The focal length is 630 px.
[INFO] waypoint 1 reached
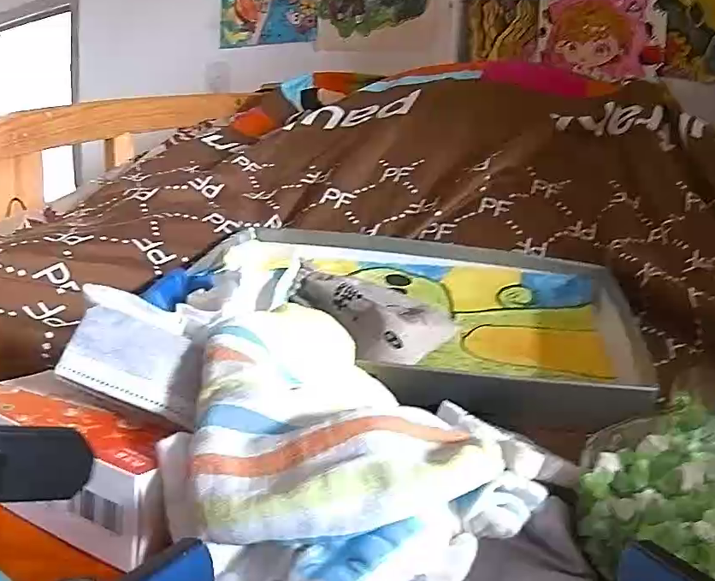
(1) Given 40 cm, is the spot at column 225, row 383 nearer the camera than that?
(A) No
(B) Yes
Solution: B
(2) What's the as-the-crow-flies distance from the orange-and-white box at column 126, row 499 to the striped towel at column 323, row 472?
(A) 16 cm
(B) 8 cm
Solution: B
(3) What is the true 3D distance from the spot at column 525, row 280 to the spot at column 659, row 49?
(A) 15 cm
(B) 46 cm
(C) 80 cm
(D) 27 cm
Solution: C
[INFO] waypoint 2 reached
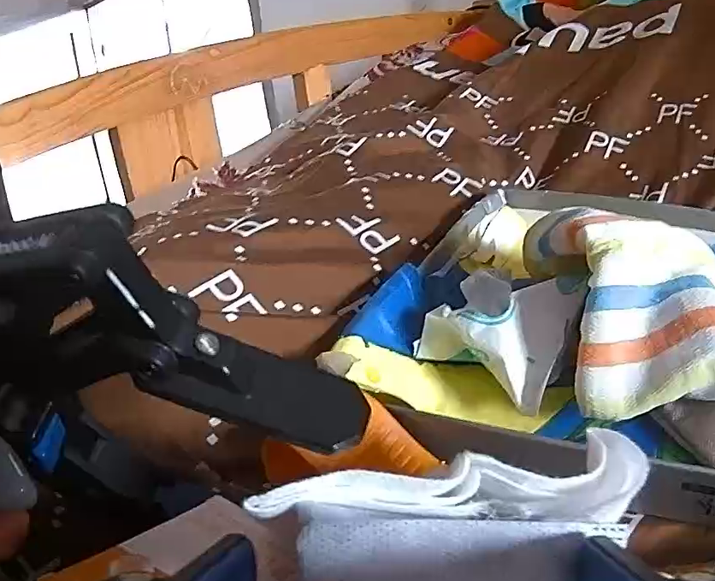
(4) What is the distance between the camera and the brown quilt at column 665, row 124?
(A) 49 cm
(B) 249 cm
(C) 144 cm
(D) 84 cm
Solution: A
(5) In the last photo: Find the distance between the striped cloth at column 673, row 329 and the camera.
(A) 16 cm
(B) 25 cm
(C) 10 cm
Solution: B
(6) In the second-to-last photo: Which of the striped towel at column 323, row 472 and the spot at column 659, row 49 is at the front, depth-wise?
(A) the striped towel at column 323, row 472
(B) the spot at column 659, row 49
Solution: A
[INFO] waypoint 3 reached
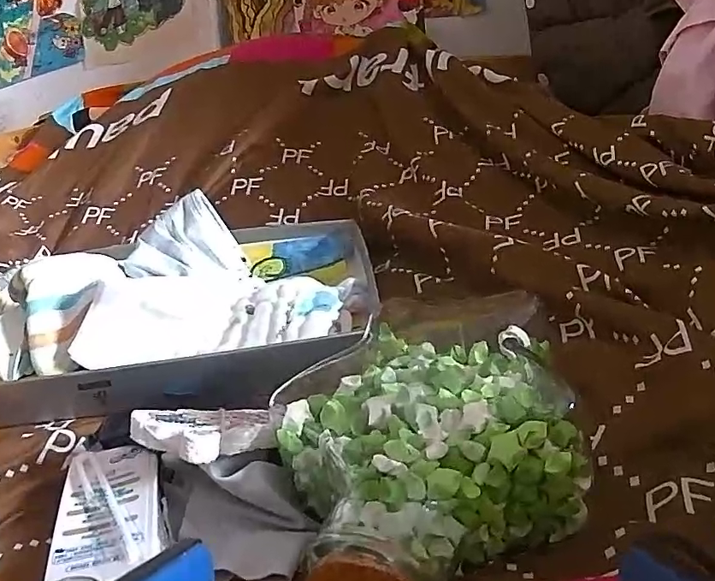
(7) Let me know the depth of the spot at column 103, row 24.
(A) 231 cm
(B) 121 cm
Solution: B
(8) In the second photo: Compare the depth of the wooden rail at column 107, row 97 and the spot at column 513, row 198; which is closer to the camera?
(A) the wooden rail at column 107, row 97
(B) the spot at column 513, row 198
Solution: B
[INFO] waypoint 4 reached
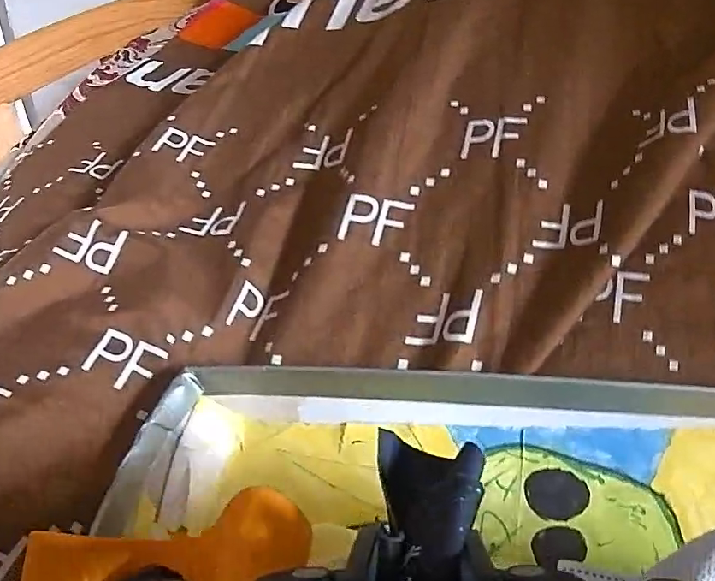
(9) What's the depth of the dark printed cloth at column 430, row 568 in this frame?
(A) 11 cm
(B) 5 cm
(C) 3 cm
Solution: A
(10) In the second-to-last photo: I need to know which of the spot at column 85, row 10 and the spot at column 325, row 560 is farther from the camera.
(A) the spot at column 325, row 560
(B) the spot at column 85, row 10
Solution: B
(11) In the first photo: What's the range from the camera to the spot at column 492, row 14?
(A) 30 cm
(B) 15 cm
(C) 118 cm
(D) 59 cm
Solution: C
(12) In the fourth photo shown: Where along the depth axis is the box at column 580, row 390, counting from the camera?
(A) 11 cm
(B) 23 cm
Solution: B
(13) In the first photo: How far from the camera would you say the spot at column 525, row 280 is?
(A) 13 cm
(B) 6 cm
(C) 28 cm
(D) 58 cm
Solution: D
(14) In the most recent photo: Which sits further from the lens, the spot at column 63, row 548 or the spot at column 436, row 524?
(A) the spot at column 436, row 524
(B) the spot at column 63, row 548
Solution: B
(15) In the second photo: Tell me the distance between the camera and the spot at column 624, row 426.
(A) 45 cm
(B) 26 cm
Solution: B
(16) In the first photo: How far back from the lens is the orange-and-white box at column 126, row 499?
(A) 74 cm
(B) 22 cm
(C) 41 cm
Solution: B
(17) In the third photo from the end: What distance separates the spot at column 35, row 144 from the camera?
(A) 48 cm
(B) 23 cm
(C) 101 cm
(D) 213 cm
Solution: A
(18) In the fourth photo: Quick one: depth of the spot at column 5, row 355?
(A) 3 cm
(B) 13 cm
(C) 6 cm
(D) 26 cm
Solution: D
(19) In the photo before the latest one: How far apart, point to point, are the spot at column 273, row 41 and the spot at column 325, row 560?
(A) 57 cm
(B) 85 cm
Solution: B
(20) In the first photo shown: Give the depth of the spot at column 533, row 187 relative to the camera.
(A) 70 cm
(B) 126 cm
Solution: A
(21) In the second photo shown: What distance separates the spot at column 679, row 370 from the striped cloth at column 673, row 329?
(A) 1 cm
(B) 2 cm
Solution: B
